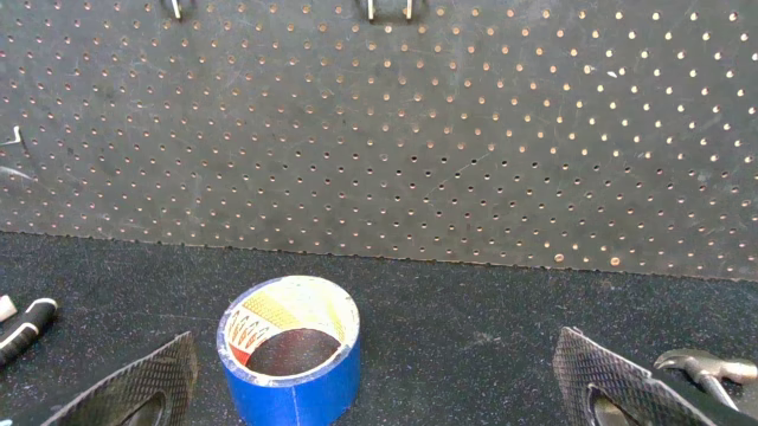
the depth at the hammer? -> 10.1 in
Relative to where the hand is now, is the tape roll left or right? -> left
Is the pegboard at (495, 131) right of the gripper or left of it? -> right
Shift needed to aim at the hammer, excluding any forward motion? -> right by 8.6 in, down by 5.4 in
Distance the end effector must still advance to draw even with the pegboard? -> 9.6 in
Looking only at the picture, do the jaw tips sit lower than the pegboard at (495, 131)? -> yes
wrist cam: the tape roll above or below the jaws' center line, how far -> down by 5.9 in
